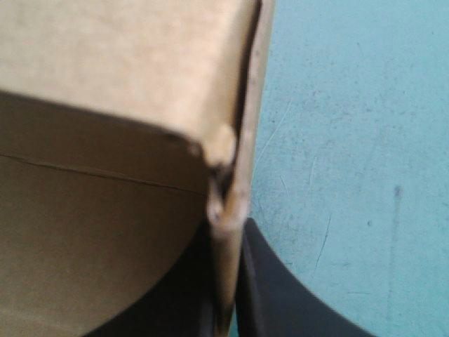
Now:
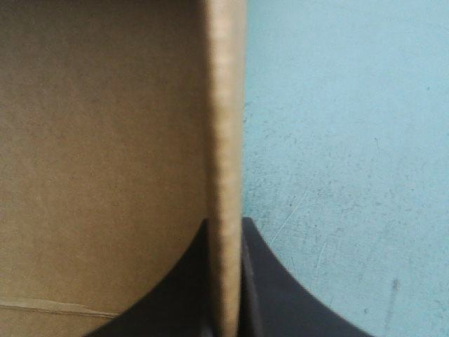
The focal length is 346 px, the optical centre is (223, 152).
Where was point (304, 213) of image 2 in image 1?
[290, 128]
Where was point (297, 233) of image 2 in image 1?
[283, 150]
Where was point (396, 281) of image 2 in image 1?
[398, 188]
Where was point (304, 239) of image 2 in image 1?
[292, 156]
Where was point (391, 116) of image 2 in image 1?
[372, 19]
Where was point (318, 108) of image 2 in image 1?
[293, 17]
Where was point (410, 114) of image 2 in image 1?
[391, 16]
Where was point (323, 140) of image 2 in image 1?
[301, 49]
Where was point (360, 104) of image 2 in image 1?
[337, 9]
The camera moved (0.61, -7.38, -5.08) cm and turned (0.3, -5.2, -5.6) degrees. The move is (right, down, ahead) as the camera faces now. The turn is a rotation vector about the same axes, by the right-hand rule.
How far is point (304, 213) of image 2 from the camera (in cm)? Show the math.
In image 1: (290, 128)
Lens distortion: small
Without the rotation = (290, 128) rotated by (-0.3, 5.2, 5.6) degrees = (325, 138)
Parallax in y = 138 - 213 = -75 px
Pixels from centre = 138 - 152 = -14 px
Depth = (focal length * move down - pixels from centre * move ahead) / parallax = (346 * (-7.38) - (-14) * (-5.08)) / (-75) = (-2553.48 - 71.12) / (-75) = -2624.6 / (-75) = 35.0 cm
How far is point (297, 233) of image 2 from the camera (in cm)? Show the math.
In image 1: (283, 150)
Lens distortion: small
Without the rotation = (283, 150) rotated by (-0.3, 5.2, 5.6) degrees = (316, 159)
Parallax in y = 159 - 233 = -74 px
Pixels from centre = 159 - 152 = 7 px
Depth = (focal length * move down - pixels from centre * move ahead) / parallax = (346 * (-7.38) - 7 * (-5.08)) / (-74) = (-2553.48 - (-35.56)) / (-74) = -2517.92 / (-74) = 34.0 cm
